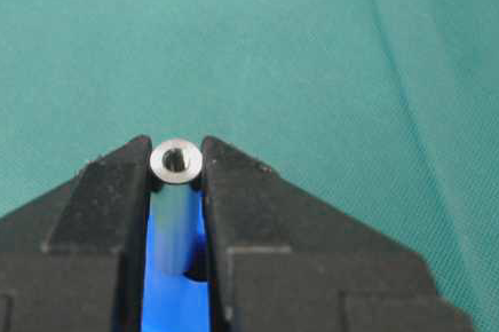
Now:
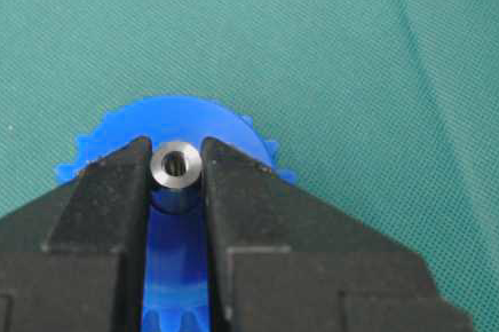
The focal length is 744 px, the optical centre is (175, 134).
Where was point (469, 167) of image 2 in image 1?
[463, 234]
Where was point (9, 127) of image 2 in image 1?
hidden
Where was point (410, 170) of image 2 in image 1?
[409, 236]
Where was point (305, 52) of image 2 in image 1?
[314, 129]
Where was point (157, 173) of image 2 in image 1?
moved
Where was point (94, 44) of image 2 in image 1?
[126, 123]
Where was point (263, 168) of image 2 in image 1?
on the gripper
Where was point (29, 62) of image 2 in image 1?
[69, 140]
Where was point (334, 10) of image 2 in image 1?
[340, 91]
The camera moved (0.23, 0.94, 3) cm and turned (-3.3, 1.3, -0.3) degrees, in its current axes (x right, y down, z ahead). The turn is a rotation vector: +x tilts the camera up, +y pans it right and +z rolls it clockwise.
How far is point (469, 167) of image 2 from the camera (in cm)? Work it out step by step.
Match in image 1: (463, 234)
Lens distortion: small
Without the rotation = (463, 234) rotated by (3.3, -1.3, 0.3) degrees = (442, 191)
Parallax in x = 442 - 469 = -27 px
Pixels from centre = 442 - 175 = 267 px
Depth = (focal length * move right - pixels from centre * move ahead) / parallax = (744 * 0.23 - 267 * 3) / (-27) = (171.12 - 801) / (-27) = -629.88 / (-27) = 23.3 cm
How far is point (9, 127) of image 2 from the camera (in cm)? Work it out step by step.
Match in image 1: hidden, so can't triangulate
Depth ≈ 23.1 cm
